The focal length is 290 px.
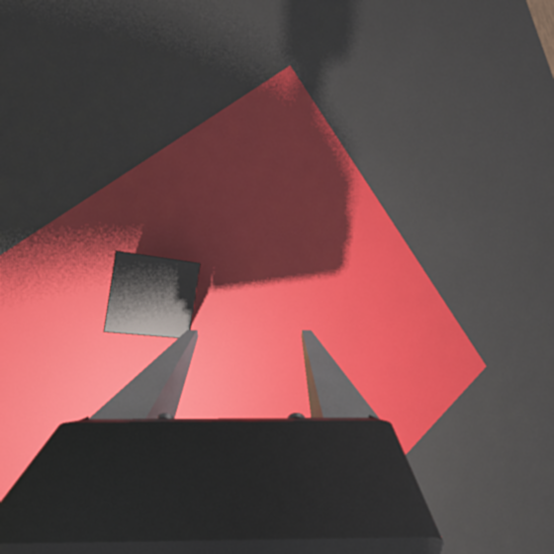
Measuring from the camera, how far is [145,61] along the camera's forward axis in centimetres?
20.2

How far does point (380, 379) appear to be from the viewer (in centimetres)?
25.3

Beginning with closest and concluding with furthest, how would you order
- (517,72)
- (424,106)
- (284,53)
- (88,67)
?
1. (88,67)
2. (284,53)
3. (424,106)
4. (517,72)

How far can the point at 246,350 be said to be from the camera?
222 millimetres

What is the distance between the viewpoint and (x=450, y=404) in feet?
0.90

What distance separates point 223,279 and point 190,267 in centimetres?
5.1

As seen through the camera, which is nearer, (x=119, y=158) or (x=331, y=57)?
(x=119, y=158)

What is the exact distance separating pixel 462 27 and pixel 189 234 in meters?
0.32

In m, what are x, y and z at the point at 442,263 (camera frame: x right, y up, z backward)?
(0.157, 0.013, -0.270)

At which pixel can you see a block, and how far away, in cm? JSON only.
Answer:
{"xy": [151, 295], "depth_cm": 16.2}

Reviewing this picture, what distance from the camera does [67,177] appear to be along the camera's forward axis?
0.628 ft

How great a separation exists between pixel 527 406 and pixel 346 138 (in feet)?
1.09

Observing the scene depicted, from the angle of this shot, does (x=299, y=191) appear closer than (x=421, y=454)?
Yes

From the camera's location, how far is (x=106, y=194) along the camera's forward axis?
7.69 inches

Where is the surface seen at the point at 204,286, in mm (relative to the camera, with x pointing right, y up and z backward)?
(-54, -7, -213)

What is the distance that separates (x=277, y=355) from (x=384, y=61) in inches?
10.58

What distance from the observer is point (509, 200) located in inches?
11.39

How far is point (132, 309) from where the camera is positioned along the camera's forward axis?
159 millimetres
